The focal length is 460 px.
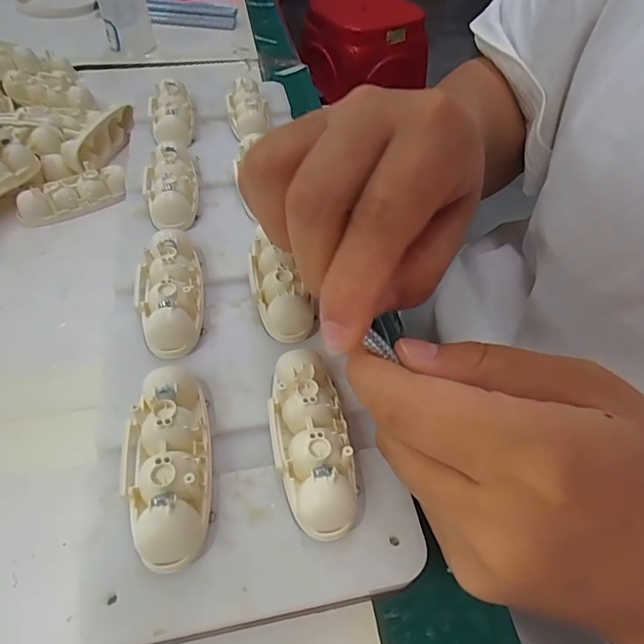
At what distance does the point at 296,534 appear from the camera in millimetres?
140

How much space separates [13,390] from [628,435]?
21.7 centimetres

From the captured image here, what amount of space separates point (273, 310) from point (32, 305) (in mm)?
124

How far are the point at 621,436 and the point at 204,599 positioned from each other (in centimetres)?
11.7

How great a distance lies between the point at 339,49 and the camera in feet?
3.98

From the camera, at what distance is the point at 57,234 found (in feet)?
0.82

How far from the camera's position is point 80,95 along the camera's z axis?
0.998 ft

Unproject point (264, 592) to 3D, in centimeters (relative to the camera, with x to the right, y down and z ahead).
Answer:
(-1.6, 7.6, 12.8)

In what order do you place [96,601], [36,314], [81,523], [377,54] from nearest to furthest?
[96,601], [81,523], [36,314], [377,54]

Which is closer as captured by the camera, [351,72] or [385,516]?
[385,516]

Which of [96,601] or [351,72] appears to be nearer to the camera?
[96,601]

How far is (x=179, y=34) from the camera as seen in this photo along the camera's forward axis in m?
0.42

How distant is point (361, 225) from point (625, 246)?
0.339ft

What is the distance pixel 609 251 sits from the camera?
167mm

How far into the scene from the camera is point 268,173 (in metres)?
0.13

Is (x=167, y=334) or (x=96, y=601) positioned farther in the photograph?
(x=167, y=334)

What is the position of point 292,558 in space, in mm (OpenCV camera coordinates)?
(-9, 70, 135)

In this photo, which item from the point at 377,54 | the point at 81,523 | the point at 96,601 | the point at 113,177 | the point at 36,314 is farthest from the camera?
the point at 377,54

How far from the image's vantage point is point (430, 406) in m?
0.12

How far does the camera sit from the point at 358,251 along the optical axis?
0.13 m

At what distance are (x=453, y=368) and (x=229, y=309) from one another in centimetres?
9.9

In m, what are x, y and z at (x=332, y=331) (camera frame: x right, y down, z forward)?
(0.003, 0.003, 0.134)

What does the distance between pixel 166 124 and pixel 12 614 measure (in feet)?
0.78
